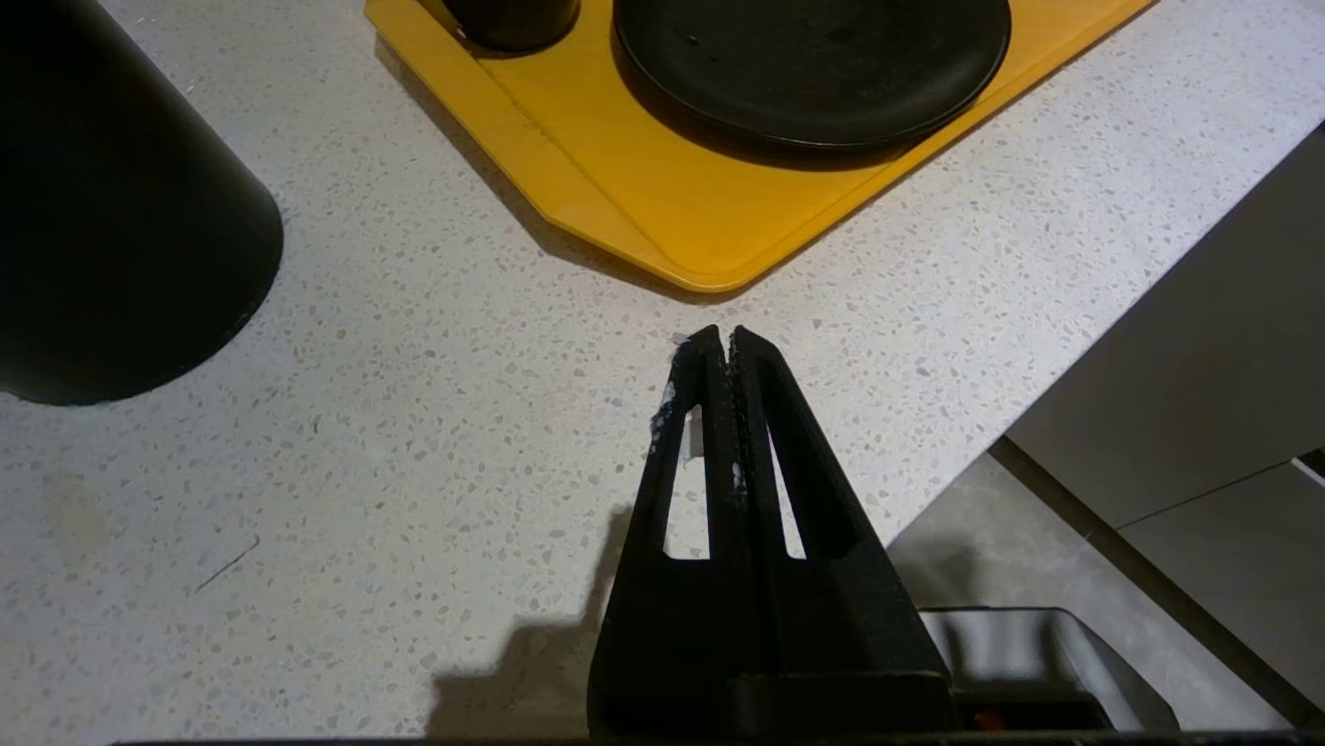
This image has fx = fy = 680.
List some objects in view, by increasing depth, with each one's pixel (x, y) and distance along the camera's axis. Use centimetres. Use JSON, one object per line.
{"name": "black cylindrical container", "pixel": [135, 244], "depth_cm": 24.2}
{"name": "yellow tray", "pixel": [560, 121], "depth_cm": 33.3}
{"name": "black plate", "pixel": [814, 74], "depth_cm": 33.8}
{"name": "gray cabinet", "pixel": [1214, 378], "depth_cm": 70.6}
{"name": "gray cabinet", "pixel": [1250, 551], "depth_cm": 80.7}

